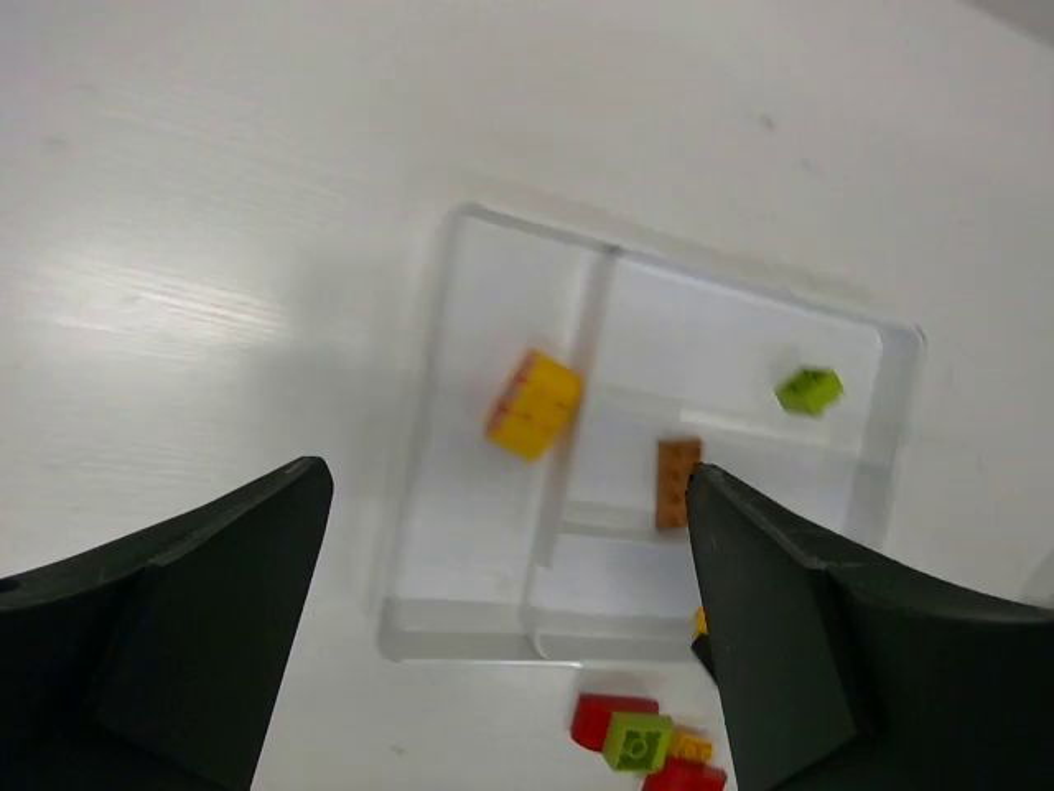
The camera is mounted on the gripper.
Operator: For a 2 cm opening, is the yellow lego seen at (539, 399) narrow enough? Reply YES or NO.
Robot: NO
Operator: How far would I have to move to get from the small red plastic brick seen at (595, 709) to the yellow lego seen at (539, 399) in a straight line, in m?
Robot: I get 0.23 m.
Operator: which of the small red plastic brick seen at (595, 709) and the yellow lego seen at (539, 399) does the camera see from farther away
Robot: I'd go with the small red plastic brick.
